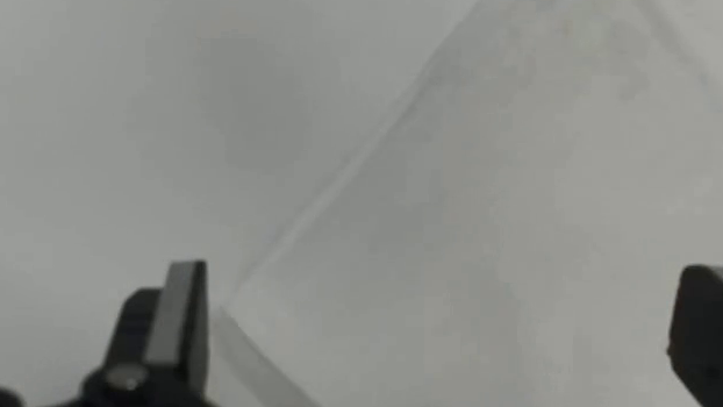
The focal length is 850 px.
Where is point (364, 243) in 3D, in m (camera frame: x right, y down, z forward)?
(0.000, 0.010, 0.214)

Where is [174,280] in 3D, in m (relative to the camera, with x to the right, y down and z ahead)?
(-0.032, 0.013, 0.145)

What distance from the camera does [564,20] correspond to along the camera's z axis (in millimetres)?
223

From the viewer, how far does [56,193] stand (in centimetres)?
19.0

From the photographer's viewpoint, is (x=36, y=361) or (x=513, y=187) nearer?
(x=36, y=361)

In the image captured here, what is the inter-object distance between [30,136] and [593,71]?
0.141 metres

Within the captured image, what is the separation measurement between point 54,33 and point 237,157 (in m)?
0.051

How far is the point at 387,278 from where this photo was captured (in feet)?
0.711

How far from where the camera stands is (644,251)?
0.780 feet

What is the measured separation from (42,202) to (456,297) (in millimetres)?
105

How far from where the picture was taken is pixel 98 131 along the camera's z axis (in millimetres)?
191

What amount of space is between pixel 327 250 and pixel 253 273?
19 millimetres

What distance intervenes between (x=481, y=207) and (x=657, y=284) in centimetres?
5.6

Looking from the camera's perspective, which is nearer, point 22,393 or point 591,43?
point 22,393

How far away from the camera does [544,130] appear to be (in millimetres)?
225

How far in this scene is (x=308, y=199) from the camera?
0.208 m

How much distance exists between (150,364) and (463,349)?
0.123 m

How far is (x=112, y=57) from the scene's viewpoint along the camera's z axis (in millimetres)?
191

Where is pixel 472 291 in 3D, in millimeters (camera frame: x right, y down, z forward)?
(28, 23, 224)

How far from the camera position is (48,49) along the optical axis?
18.6cm
